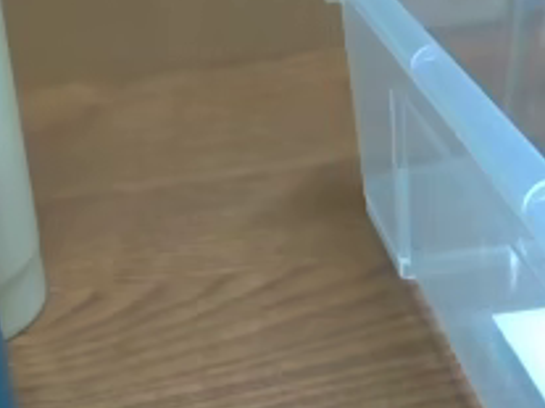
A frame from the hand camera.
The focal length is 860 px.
Query: How far is the point at (135, 290) from where the picture was taken? (Unit: centimetres) A rough figure will do.
Result: approx. 40 cm
Query: How far is the point at (67, 225) from where the picture was taken? (Unit: centimetres) A rough figure will do.
Result: approx. 45 cm
Query: How far is the point at (72, 69) from where the picture was taken? (Unit: centimetres) A rough figure will do.
Result: approx. 61 cm
Query: How far is the point at (290, 156) from where the picture was taken? (Unit: centimetres) A rough figure will do.
Result: approx. 49 cm
Query: How far is the point at (275, 59) from where the picture was taken? (Unit: centimetres) A rough figure will do.
Result: approx. 61 cm
Query: How far is the point at (188, 293) from where the picture was taken? (Unit: centimetres) A rough figure will do.
Result: approx. 39 cm
Query: At what distance from the camera does the point at (132, 304) appear? (Unit: centimetres) A rough figure will do.
Result: approx. 39 cm
